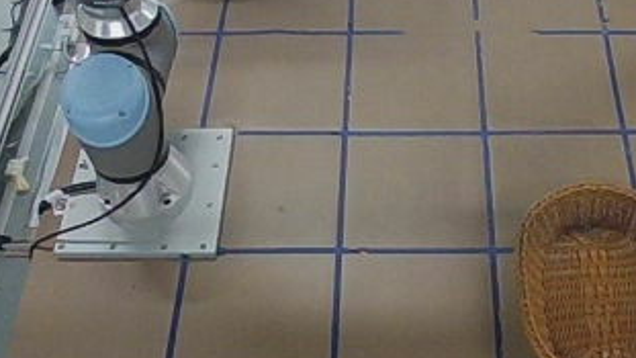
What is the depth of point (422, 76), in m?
1.359
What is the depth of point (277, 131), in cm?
130.3
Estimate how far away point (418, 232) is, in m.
1.197
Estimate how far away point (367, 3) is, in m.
1.454
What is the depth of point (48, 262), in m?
1.174
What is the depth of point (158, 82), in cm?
110.1
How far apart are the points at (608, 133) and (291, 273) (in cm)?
59.1
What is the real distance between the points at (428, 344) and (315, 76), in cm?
56.9
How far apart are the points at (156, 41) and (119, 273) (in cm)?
35.0
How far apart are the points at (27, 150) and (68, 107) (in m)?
1.490
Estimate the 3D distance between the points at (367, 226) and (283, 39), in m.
0.449
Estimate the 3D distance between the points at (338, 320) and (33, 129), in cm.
171.4
